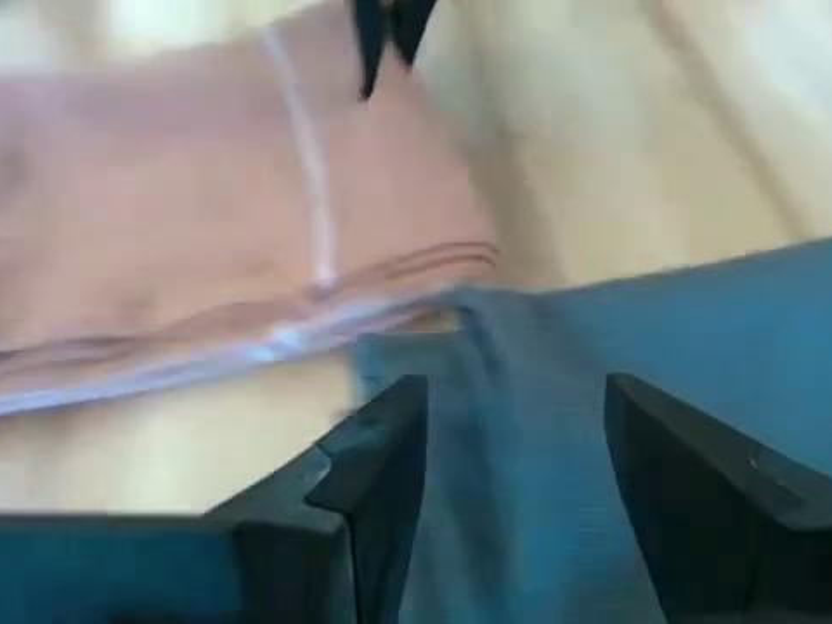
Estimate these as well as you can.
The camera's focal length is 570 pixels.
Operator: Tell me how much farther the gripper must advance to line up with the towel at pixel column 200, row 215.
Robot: about 0.129 meters
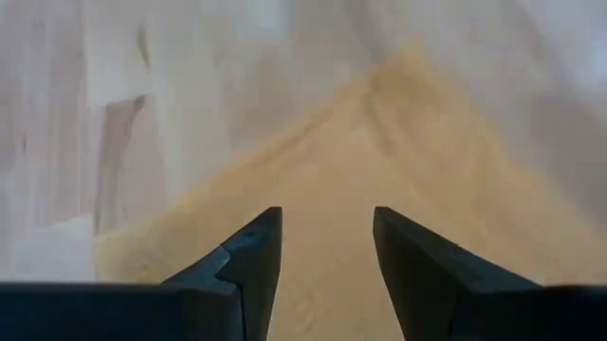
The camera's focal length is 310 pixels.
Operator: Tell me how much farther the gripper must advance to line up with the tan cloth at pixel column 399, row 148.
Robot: about 0.085 meters
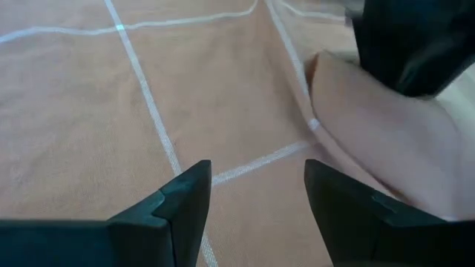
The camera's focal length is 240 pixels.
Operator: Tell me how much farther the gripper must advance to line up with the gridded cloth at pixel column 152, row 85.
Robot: about 0.108 meters
